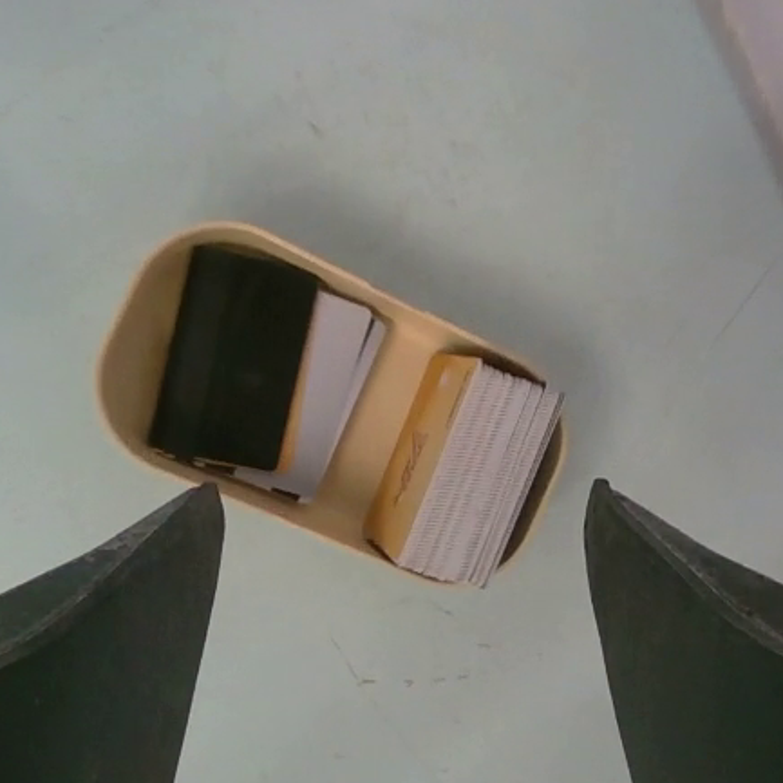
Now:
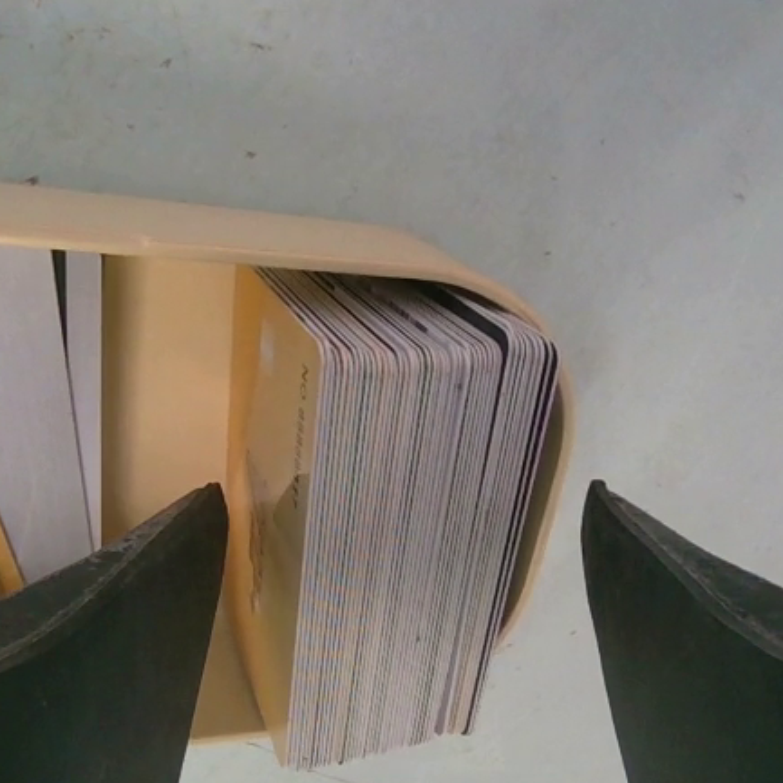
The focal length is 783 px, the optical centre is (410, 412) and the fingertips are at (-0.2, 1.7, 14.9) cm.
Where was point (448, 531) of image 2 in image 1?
[497, 482]
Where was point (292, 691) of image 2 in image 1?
[411, 530]
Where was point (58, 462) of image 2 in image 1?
[330, 418]
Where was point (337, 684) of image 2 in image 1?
[429, 541]
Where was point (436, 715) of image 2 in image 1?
[471, 570]
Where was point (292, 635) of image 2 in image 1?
[415, 514]
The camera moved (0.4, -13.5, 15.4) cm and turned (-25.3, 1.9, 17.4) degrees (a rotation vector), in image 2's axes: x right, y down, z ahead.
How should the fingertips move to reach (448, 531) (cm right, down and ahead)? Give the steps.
Same point in image 1: (497, 482)
Lens distortion: small
Without the rotation = (497, 482) rotated by (25.3, -1.9, -17.4) degrees = (439, 102)
Shift in y = 102 − 531 = -429 px
Pixels from centre = 102 − 412 = -310 px
Depth = (focal length × move down − pixels from centre × move ahead) / shift = (783 × (-13.5) − (-310) × 15.4) / (-429) = (-10570.5 − (-4774)) / (-429) = -5796.5 / (-429) = 13.5 cm
Right of the camera = (x − centre x) × depth / focal length = (448 − 410) × 13.5 / 783 = 0.7 cm
Down from the camera = (y − centre y) × depth / focal length = (531 − 412) × 13.5 / 783 = 2.1 cm
From the fingertips = (right, down, depth) − fingertips = (0.7, 2.1, 13.5) − (-0.2, 1.7, 14.9) = (0.9, 0.4, -1.4) cm
Between the fingers? yes
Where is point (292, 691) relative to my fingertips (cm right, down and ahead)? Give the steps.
Same point in image 1: (411, 530)
Lens distortion: small
Without the rotation = (411, 530) rotated by (25.3, -1.9, -17.4) degrees = (367, 180)
Shift in y = 180 − 691 = -511 px
Pixels from centre = 180 − 412 = -232 px
Depth = (focal length × move down − pixels from centre × move ahead) / shift = (783 × (-13.5) − (-232) × 15.4) / (-511) = (-10570.5 − (-3572.8)) / (-511) = -6997.7 / (-511) = 13.7 cm
Right of the camera = (x − centre x) × depth / focal length = (292 − 410) × 13.7 / 783 = -2.1 cm
Down from the camera = (y − centre y) × depth / focal length = (691 − 412) × 13.7 / 783 = 4.9 cm
From the fingertips = (right, down, depth) − fingertips = (-2.1, 4.9, 13.7) − (-0.2, 1.7, 14.9) = (-1.9, 3.2, -1.2) cm
Between the fingers? maybe
